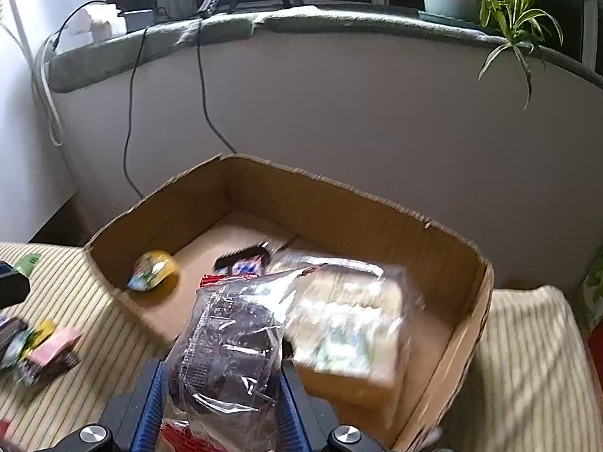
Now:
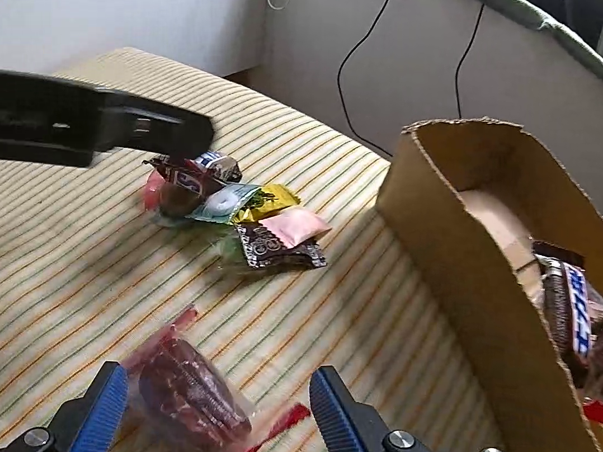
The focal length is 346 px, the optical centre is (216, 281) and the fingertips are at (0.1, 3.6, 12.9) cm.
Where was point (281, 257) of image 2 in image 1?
[45, 371]
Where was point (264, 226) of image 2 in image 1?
[33, 356]
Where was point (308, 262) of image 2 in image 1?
[66, 365]
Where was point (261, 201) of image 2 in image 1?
[33, 339]
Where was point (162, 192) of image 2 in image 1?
out of view
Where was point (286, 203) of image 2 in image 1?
[50, 331]
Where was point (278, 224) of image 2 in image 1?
[41, 350]
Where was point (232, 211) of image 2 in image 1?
[17, 354]
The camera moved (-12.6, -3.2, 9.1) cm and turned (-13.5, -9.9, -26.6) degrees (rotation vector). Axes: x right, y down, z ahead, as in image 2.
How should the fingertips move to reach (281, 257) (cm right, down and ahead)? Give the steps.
Same point in image 1: (45, 371)
Lens distortion: too large to triangulate
Depth ≈ 16.9 cm
Right of the camera = (x - centre x) * depth / focal length = (281 - 216) * 16.9 / 346 = 3.2 cm
Down from the camera = (y - centre y) * depth / focal length = (257 - 281) * 16.9 / 346 = -1.2 cm
From the fingertips = (right, down, depth) - fingertips = (3.2, -1.2, 16.9) - (0.1, 3.6, 12.9) = (3.1, -4.8, 4.0) cm
Between the fingers? no
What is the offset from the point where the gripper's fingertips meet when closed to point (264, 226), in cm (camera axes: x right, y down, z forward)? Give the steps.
Same point in image 1: (33, 356)
Lens distortion: too large to triangulate
Depth ≈ 17.0 cm
Right of the camera = (x - centre x) * depth / focal length = (264 - 216) * 17.0 / 346 = 2.4 cm
Down from the camera = (y - centre y) * depth / focal length = (226 - 281) * 17.0 / 346 = -2.7 cm
From the fingertips = (right, down, depth) - fingertips = (2.4, -2.7, 17.0) - (0.1, 3.6, 12.9) = (2.3, -6.3, 4.1) cm
Between the fingers? no
